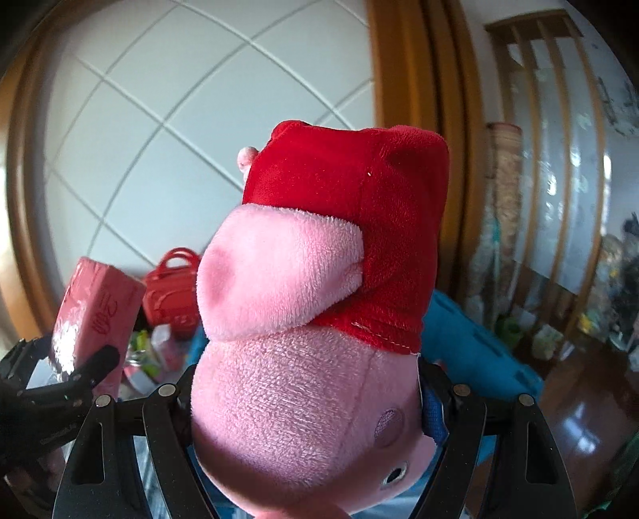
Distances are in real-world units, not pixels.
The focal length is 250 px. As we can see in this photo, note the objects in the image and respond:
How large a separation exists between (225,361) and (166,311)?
0.748 metres

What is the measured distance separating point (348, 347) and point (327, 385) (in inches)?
0.52

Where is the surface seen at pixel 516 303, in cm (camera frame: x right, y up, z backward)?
(119.2, -17.9, -109.2)

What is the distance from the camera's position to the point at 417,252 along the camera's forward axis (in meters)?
0.077

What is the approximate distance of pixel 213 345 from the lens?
7.6 cm

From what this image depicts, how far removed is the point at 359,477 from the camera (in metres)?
0.056

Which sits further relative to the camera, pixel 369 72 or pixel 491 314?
pixel 491 314

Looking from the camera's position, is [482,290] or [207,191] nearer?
[207,191]

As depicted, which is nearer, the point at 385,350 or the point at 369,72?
the point at 385,350

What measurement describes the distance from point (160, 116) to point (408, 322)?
93.5cm

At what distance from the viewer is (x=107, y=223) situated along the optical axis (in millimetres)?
666

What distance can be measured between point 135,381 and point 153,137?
763 mm

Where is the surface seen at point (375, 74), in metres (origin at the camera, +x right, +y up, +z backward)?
(0.205, 0.676, -0.618)

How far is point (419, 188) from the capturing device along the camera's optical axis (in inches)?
2.98

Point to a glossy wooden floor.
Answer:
[579, 407]

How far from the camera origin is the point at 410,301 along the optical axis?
0.256ft

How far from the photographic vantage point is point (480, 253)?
908mm

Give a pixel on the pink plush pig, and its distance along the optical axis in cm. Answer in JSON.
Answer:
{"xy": [311, 320], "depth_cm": 7.2}

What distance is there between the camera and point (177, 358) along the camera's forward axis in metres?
0.608
